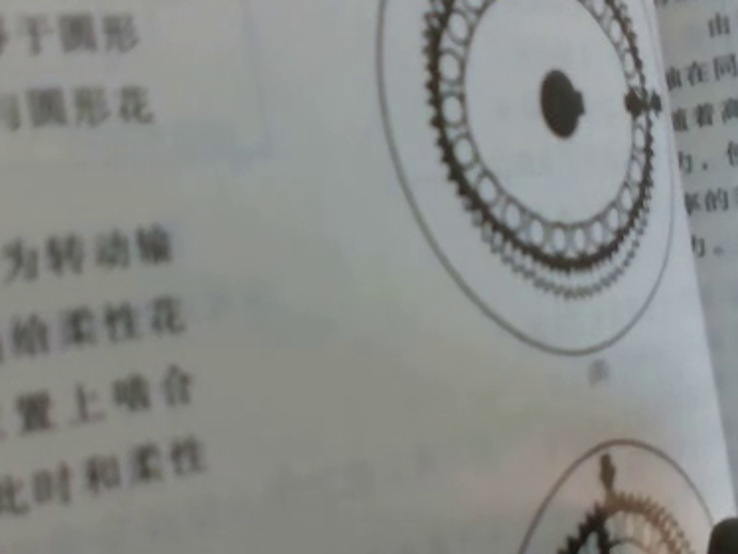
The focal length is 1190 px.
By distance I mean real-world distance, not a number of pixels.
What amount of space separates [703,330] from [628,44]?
0.03 metres

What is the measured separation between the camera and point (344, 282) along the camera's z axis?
10.7 centimetres

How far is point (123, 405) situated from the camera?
0.09 meters

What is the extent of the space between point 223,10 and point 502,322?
41mm

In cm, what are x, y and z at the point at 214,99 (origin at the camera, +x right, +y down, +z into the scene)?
(-1.3, -1.5, 10.2)

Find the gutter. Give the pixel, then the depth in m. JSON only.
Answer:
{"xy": [717, 401], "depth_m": 0.140}

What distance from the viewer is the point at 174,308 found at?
0.10 m

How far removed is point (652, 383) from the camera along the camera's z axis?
5.24 inches

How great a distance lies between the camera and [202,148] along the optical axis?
0.330 ft

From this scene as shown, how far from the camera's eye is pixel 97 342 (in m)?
0.09

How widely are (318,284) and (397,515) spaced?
22mm

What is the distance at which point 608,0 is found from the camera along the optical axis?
0.14 metres

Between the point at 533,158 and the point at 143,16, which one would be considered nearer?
the point at 143,16

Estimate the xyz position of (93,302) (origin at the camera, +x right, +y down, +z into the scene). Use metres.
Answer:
(-0.022, 0.002, 0.093)

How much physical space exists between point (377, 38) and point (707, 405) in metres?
0.06

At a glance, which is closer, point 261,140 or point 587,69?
point 261,140

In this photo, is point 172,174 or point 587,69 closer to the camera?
point 172,174

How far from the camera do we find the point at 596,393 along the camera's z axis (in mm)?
126
